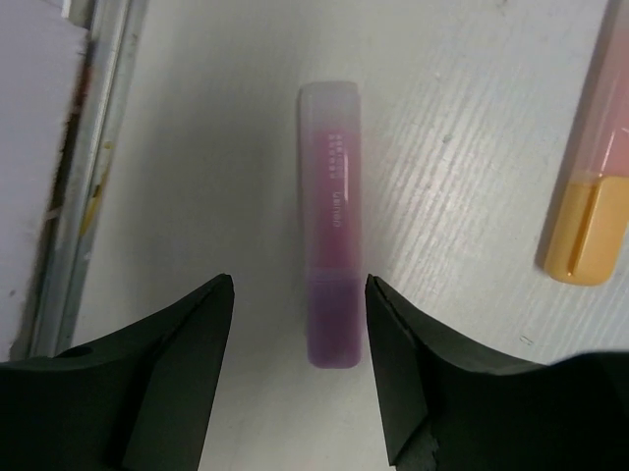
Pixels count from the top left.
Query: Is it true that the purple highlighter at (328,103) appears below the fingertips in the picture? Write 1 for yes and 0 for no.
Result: 0.
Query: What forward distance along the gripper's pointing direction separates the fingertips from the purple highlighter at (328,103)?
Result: Approx. 5.6 cm.
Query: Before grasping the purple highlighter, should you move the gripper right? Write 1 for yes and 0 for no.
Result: 1
